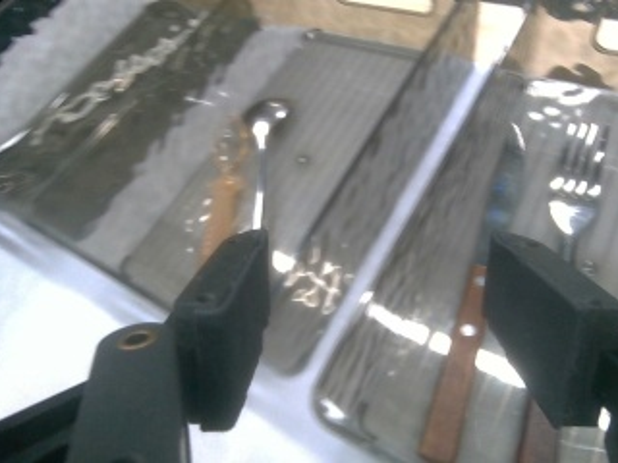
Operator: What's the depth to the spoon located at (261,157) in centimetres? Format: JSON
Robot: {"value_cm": 30.7}
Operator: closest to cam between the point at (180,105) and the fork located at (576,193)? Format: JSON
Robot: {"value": "fork located at (576,193)"}
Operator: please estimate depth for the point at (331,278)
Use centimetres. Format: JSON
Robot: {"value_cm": 21.3}
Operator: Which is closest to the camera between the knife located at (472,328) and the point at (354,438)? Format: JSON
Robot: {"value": "point at (354,438)"}
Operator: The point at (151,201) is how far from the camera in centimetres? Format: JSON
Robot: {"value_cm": 31.1}
